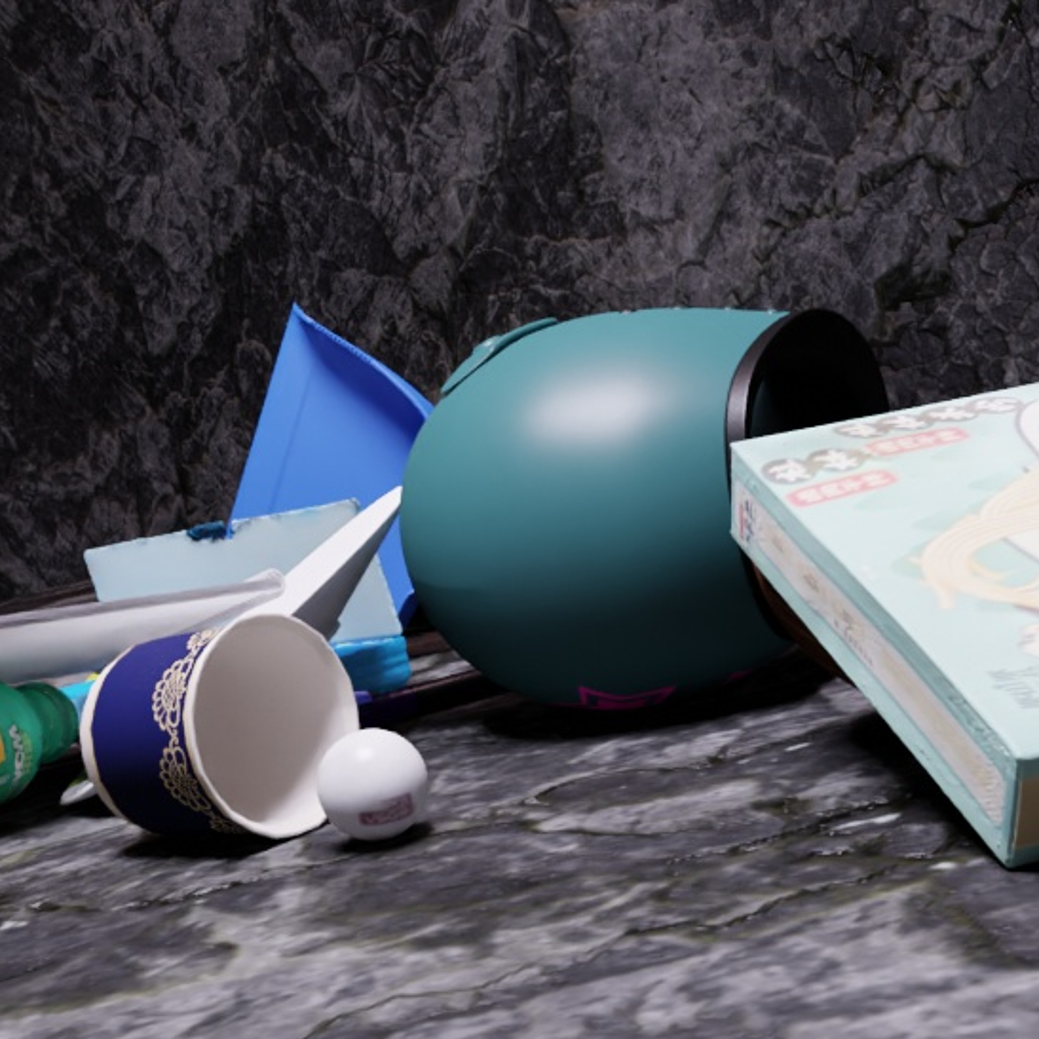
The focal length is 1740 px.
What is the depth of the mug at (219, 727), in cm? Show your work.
Edges: (79, 725), (359, 725)
Real span ≈ 11.3 cm
Span in the image = 359 - 79 = 280 px
Depth = focal length * real span / span in the image = 1740 * 11.3 / 280 = 70.2 cm
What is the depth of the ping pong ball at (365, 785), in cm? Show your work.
Edges: (372, 728), (372, 842)
Real span ≈ 4.1 cm
Span in the image = 842 - 728 = 114 px
Depth = focal length * real span / span in the image = 1740 * 4.1 / 114 = 62.6 cm
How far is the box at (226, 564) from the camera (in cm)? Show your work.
Edges: (84, 562), (359, 513)
Real span ≈ 16.5 cm
Span in the image = sqrt((359 - 84)^2 + (562 - 513)^2) = 279 px
Depth = focal length * real span / span in the image = 1740 * 16.5 / 279 = 102.9 cm
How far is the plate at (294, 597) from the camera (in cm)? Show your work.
Edges: (61, 805), (399, 491)
Real span ≈ 22.8 cm
Span in the image = sqrt((399 - 61)^2 + (805 - 491)^2) = 461 px
Depth = focal length * real span / span in the image = 1740 * 22.8 / 461 = 86.1 cm
